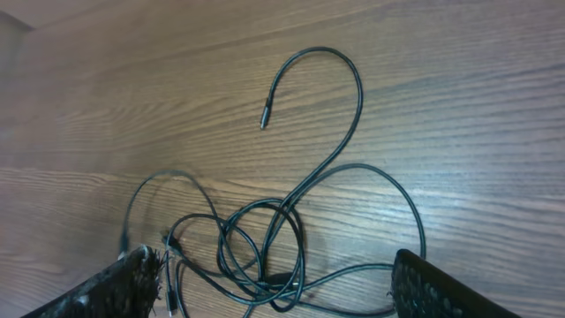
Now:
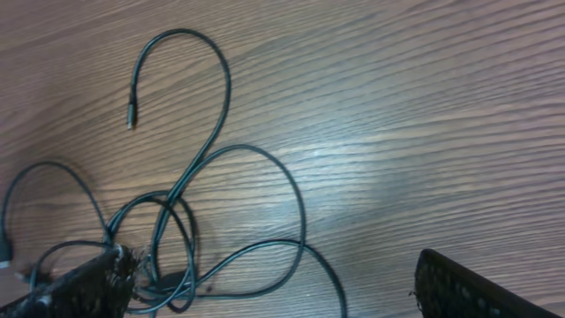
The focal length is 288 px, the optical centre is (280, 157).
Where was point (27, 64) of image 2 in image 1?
[199, 64]
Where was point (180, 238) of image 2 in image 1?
[292, 247]
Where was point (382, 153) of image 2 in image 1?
[543, 224]
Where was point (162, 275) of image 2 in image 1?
[270, 274]
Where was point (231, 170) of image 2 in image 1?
[357, 197]
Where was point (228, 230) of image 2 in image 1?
[341, 254]
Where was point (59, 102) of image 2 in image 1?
[216, 99]
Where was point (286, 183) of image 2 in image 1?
[414, 225]
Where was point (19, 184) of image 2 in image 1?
[173, 160]
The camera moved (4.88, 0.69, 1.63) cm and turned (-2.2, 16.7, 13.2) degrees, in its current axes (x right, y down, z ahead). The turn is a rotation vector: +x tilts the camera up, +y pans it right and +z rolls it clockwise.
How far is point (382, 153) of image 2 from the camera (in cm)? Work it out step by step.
In image 1: (543, 224)
Lens distortion: small
Corrected for the turn = (543, 224) rotated by (2.2, -16.7, -13.2) degrees = (424, 160)
Parallax in x = 424 - 382 = 42 px
Pixels from centre = 424 - 280 = 144 px
Depth = (focal length * move right - pixels from centre * move ahead) / parallax = (288 * 4.88 - 144 * 1.63) / 42 = (1405.44 - 234.72) / 42 = 1170.72 / 42 = 27.9 cm
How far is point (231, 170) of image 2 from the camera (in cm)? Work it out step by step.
In image 1: (357, 197)
Lens distortion: small
Corrected for the turn = (357, 197) rotated by (2.2, -16.7, -13.2) degrees = (277, 176)
Parallax in x = 277 - 231 = 46 px
Pixels from centre = 277 - 280 = -3 px
Depth = (focal length * move right - pixels from centre * move ahead) / parallax = (288 * 4.88 - (-3) * 1.63) / 46 = (1405.44 - (-4.89)) / 46 = 1410.33 / 46 = 30.7 cm
